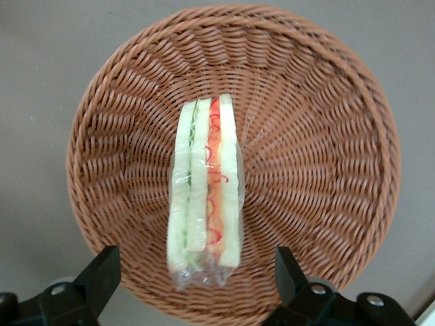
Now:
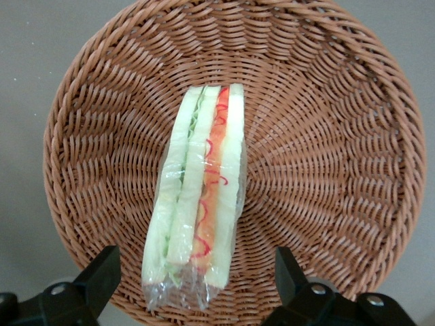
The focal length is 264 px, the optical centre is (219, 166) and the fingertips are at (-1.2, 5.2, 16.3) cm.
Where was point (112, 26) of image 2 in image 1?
[112, 62]
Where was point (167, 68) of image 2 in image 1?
[162, 89]
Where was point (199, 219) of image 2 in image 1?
[209, 213]
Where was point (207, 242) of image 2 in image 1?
[218, 230]
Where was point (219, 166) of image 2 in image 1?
[219, 166]
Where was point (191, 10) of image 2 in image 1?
[176, 38]
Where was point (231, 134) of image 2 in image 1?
[226, 138]
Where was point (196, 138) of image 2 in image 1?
[197, 146]
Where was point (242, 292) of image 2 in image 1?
[257, 277]
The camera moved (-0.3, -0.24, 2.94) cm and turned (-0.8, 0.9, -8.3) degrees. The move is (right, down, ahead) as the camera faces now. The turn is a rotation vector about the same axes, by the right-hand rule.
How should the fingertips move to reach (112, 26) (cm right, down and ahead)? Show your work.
Match in image 1: (112, 62)
Lens distortion: small
Corrected for the turn = (112, 62) rotated by (0.8, -0.9, 8.3) degrees = (123, 42)
Shift in y = 42 - 26 = 16 px
Pixels from centre = 42 - 166 = -124 px
Depth = (focal length * move down - pixels from centre * move ahead) / shift = (264 * (-0.24) - (-124) * 2.94) / 16 = (-63.36 - (-364.56)) / 16 = 301.2 / 16 = 18.8 cm
Right of the camera = (x - centre x) * depth / focal length = (112 - 219) * 18.8 / 264 = -7.6 cm
Down from the camera = (y - centre y) * depth / focal length = (26 - 166) * 18.8 / 264 = -10.0 cm
Offset = (right, down, depth) - fingertips = (-7.6, -10.0, 18.8) - (-1.2, 5.2, 16.3) = (-6.4, -15.2, 2.5) cm
Between the fingers? no
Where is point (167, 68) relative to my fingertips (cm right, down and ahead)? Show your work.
Match in image 1: (162, 89)
Lens distortion: small
Corrected for the turn = (162, 89) rotated by (0.8, -0.9, 8.3) degrees = (169, 77)
Shift in y = 77 - 68 = 9 px, too small to triangulate
Estimated depth ≈ 22.9 cm
Right of the camera = (x - centre x) * depth / focal length = (167 - 219) * 22.9 / 264 = -4.5 cm
Down from the camera = (y - centre y) * depth / focal length = (68 - 166) * 22.9 / 264 = -8.5 cm
Offset = (right, down, depth) - fingertips = (-4.5, -8.5, 22.9) - (-1.2, 5.2, 16.3) = (-3.3, -13.7, 6.6) cm
Between the fingers? no
